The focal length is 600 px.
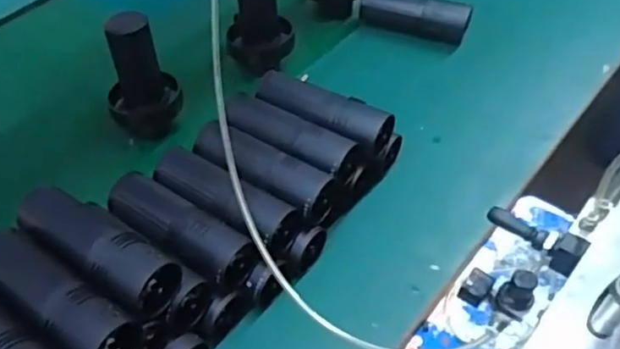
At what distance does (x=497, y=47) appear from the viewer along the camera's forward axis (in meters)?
0.98

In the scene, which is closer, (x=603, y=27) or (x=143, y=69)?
(x=143, y=69)

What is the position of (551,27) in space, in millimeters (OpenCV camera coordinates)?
(377, -230, 1016)

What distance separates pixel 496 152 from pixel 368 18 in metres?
0.33

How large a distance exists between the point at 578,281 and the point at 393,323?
19.1 centimetres

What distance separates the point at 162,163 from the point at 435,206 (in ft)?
1.08

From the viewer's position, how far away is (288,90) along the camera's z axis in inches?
28.84

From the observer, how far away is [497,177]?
30.70 inches

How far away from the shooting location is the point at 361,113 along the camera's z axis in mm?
698

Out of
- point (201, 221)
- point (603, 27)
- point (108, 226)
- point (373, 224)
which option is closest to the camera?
point (108, 226)

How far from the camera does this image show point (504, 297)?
20.46 inches

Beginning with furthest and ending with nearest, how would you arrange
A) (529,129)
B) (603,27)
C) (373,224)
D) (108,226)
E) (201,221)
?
(603,27), (529,129), (373,224), (201,221), (108,226)

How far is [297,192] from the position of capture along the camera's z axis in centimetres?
61.7

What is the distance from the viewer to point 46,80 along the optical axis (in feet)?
3.62

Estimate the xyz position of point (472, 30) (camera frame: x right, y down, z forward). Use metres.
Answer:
(0.255, -0.229, 1.012)

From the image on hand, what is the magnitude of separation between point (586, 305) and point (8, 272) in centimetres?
46.1

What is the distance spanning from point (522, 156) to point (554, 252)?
25.4 cm

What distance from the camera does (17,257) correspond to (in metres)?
0.48

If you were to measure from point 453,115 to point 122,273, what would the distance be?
0.56m

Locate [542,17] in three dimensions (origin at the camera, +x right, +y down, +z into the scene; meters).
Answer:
(0.372, -0.253, 1.041)

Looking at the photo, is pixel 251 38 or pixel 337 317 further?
pixel 251 38

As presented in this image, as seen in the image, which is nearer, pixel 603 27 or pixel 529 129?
pixel 529 129

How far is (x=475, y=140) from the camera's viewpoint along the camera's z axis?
82.9 cm
